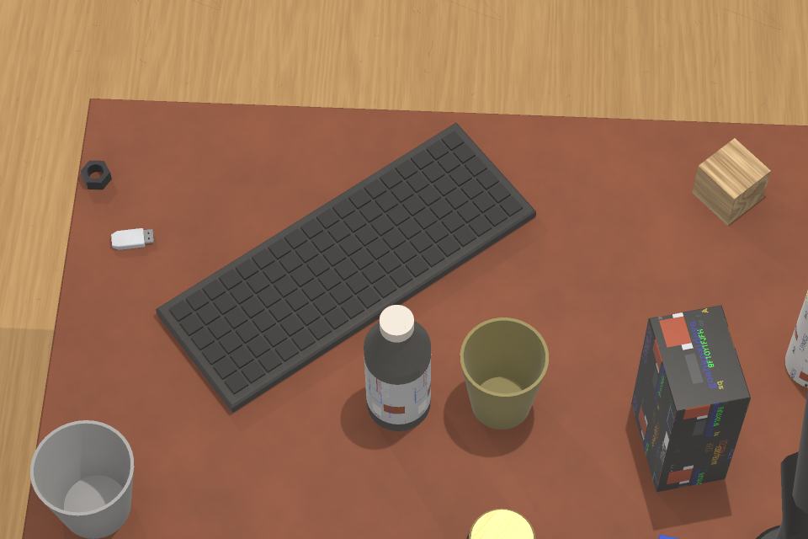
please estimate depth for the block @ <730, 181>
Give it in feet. 6.4 ft
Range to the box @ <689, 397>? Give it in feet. 5.6 ft
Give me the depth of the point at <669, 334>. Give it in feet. 5.7 ft
